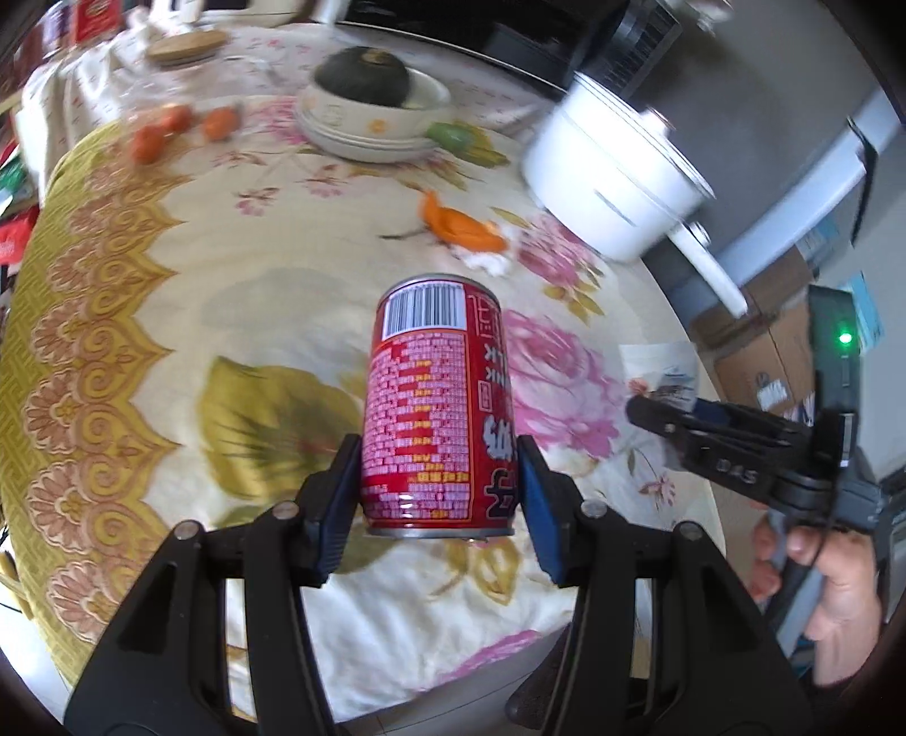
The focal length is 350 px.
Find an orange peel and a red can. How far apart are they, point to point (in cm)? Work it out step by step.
Orange peel: pixel (451, 226), depth ~ 27.9 cm
Red can: pixel (439, 443), depth ~ 8.9 cm
Difference in the image plane ~ 13.3 cm
Depth difference = 27.9 - 8.9 = 19.0 cm
Straight-line distance = sqrt(difference in the image plane**2 + depth difference**2) = sqrt(13.3**2 + 19.0**2) = 23.2 cm
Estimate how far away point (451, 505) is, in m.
0.083
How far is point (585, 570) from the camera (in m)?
0.061
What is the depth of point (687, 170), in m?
0.251
